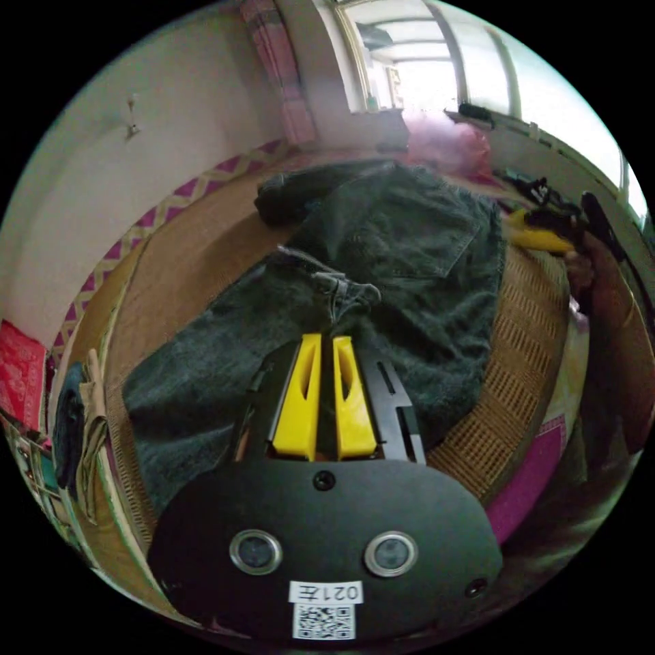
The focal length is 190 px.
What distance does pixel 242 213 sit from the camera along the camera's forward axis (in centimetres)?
58.3

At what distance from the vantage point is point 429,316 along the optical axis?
0.189 m

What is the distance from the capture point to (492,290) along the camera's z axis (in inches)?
7.47

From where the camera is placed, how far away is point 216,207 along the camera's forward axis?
80.1 centimetres

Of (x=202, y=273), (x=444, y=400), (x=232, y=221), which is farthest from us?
(x=232, y=221)

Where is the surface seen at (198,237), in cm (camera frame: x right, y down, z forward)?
(-50.4, -36.2, 56.4)

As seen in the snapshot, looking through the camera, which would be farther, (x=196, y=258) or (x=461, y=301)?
(x=196, y=258)

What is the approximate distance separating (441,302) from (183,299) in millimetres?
480

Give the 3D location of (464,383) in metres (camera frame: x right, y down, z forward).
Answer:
(0.129, 0.047, 0.157)

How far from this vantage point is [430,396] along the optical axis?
0.514 feet

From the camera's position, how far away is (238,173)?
4.679ft

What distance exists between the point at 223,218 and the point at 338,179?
19.69 inches

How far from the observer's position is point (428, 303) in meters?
0.195

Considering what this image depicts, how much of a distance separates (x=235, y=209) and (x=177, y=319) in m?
0.612

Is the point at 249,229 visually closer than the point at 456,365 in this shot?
No

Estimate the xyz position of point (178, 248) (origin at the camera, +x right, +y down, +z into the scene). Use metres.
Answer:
(-0.616, -0.344, 0.575)

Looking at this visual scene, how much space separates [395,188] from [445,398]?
438mm

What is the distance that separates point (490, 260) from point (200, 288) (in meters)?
0.538

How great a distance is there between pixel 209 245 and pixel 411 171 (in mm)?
645

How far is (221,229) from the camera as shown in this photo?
1.764 ft

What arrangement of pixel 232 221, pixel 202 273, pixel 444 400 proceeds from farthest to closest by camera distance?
1. pixel 232 221
2. pixel 202 273
3. pixel 444 400

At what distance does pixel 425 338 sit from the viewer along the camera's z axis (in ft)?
0.577

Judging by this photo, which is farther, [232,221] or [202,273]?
[232,221]
